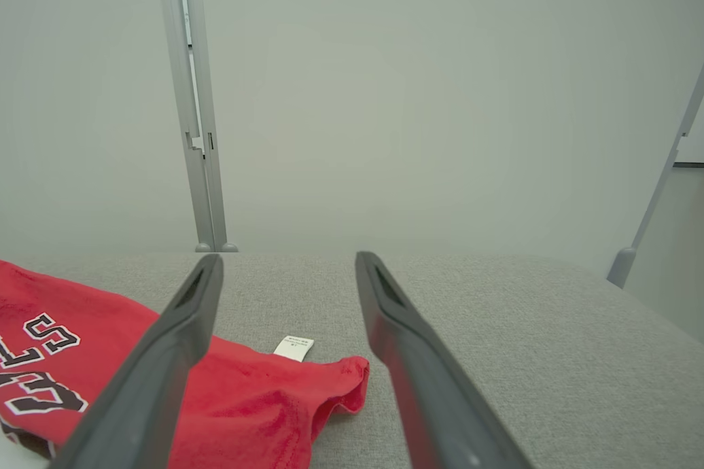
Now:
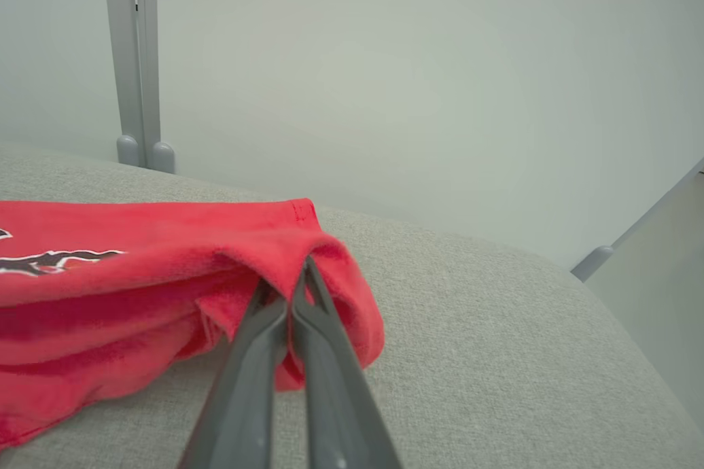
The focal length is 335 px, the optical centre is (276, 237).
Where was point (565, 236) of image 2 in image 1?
[584, 248]
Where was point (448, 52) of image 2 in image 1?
[423, 134]
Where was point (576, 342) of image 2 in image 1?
[569, 298]
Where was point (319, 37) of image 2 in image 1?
[329, 147]
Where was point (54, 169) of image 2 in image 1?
[182, 259]
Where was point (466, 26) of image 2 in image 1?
[429, 115]
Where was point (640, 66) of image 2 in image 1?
[573, 104]
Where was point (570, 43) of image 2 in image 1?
[510, 105]
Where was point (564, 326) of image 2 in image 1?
[557, 290]
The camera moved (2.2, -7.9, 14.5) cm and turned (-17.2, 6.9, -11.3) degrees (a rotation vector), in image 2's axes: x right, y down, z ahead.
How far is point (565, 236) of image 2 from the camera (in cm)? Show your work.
In image 1: (584, 248)
Lens distortion: too large to triangulate
Estimated depth ≈ 66.8 cm
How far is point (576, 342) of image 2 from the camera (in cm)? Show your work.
In image 1: (569, 298)
Lens distortion: too large to triangulate
Estimated depth ≈ 27.4 cm
